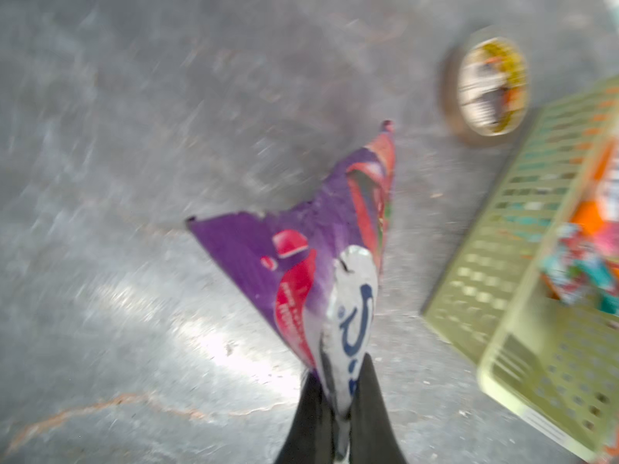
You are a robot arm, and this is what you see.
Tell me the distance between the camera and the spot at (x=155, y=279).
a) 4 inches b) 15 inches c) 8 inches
c
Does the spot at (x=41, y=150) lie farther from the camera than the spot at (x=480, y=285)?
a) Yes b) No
b
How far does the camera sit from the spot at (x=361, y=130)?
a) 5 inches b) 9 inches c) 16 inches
b
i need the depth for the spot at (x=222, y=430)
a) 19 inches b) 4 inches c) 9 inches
c
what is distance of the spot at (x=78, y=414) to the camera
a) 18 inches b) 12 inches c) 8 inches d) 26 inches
c
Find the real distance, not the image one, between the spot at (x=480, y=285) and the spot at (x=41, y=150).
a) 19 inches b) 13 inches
b
